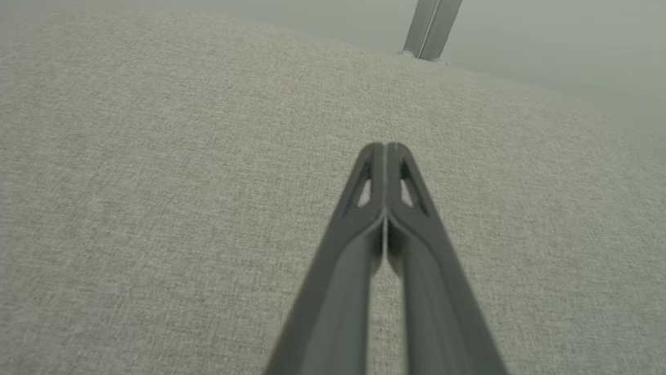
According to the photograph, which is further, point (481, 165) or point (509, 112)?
point (509, 112)

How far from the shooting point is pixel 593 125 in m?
0.368

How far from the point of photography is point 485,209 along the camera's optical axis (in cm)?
24.7

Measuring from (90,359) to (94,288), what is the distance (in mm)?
29

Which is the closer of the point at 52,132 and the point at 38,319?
the point at 38,319

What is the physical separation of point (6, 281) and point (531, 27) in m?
0.745

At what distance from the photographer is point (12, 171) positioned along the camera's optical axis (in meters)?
0.214

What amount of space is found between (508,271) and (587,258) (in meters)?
0.060

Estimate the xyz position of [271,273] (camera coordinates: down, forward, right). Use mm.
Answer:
(40, 196, -28)

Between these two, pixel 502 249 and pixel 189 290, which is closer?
pixel 189 290

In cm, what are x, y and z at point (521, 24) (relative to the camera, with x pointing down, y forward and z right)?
(-28.6, 64.5, 33.1)

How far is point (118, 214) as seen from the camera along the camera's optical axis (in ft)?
0.671

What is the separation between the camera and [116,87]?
0.887ft

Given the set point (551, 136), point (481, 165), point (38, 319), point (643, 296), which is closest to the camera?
point (38, 319)

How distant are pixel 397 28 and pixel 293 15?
18.4 cm

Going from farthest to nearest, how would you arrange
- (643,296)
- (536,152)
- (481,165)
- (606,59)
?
(606,59), (536,152), (481,165), (643,296)

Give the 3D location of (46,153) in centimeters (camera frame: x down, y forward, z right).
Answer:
(-1.9, 22.4, -15.4)

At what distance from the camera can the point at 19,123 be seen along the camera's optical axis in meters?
0.237

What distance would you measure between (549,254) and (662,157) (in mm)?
224

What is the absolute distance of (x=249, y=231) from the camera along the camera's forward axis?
0.209 metres

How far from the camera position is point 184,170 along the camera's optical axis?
22.9 cm

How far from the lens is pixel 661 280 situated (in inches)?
9.15

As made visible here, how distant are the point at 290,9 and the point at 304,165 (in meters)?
0.520
